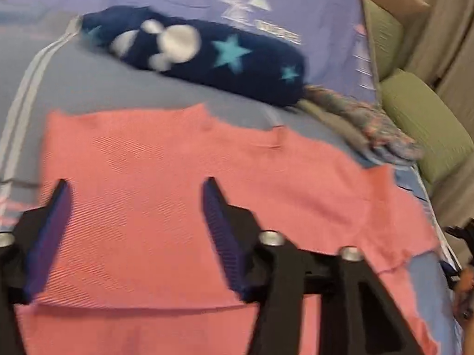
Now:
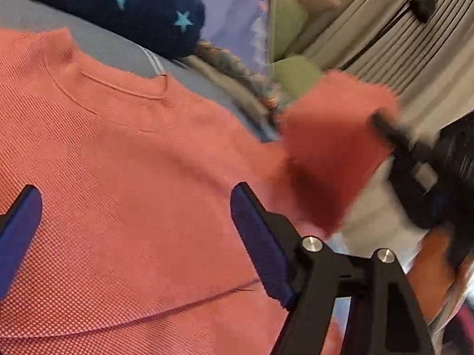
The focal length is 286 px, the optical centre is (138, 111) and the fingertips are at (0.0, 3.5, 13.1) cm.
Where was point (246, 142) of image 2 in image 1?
[350, 171]
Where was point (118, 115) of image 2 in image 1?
[245, 165]
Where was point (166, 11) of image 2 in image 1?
[274, 69]
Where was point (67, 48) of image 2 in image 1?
[205, 120]
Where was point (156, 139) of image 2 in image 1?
[274, 179]
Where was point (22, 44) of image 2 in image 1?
[172, 121]
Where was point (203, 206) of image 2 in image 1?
[313, 230]
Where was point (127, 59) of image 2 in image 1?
[249, 117]
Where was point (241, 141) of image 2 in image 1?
[346, 170]
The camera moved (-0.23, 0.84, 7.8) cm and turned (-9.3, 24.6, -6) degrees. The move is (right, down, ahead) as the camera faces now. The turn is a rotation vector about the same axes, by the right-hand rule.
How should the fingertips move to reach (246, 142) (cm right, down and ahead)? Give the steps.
In image 1: (350, 171)
Lens distortion: too large to triangulate
Depth ≈ 29.9 cm
Right of the camera ≈ 12.0 cm
Down from the camera ≈ 3.5 cm
From the fingertips = (right, down, depth) − fingertips = (12.0, 3.5, 29.9) − (0.0, 3.5, 13.1) = (12.0, 0.0, 16.8) cm
Between the fingers? no
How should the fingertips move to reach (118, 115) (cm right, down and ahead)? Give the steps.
In image 1: (245, 165)
Lens distortion: small
With the camera's turn undone = (245, 165) rotated by (9.3, -24.6, 6) degrees = (113, 119)
Parallax in x = 113 − 118 = -5 px, too small to triangulate
Depth ≈ 20.3 cm
Right of the camera = (x − centre x) × depth ÷ focal length = (118 − 138) × 20.3 ÷ 286 = -1.4 cm
Down from the camera = (y − centre y) × depth ÷ focal length = (115 − 111) × 20.3 ÷ 286 = 0.3 cm
From the fingertips = (right, down, depth) − fingertips = (-1.4, 0.3, 20.3) − (0.0, 3.5, 13.1) = (-1.4, -3.2, 7.2) cm
Between the fingers? no
